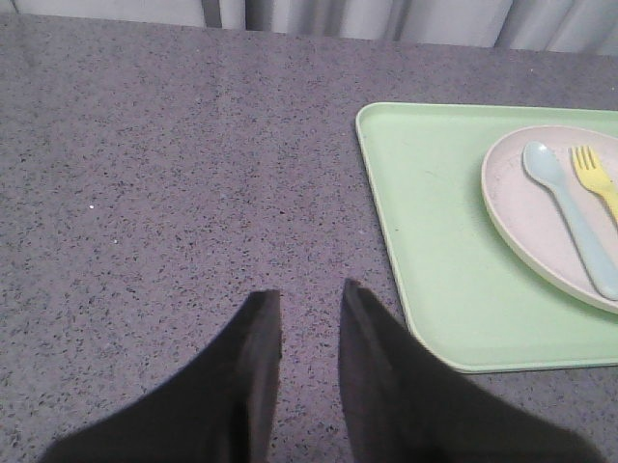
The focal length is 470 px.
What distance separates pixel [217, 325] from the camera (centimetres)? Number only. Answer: 29.8
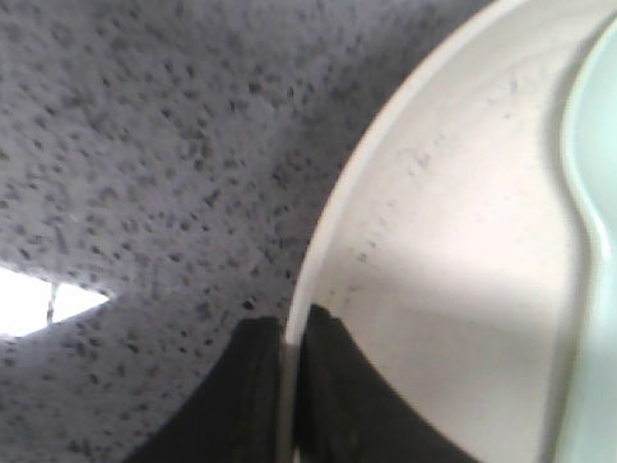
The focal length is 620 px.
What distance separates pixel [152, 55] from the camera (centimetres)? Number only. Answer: 14.0
